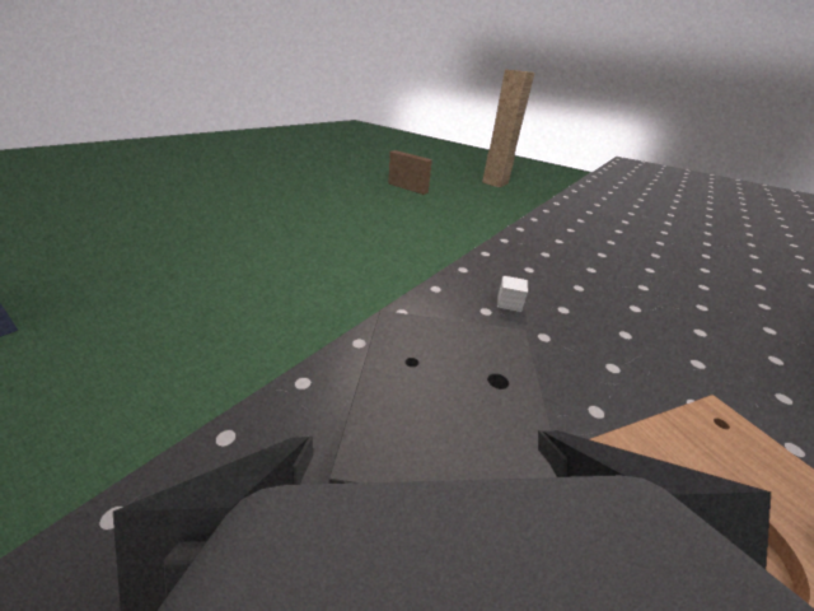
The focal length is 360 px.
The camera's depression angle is 34 deg.
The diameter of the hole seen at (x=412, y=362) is 9 millimeters.
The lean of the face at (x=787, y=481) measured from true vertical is 90 deg.
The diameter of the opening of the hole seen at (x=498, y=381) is 13 millimeters.
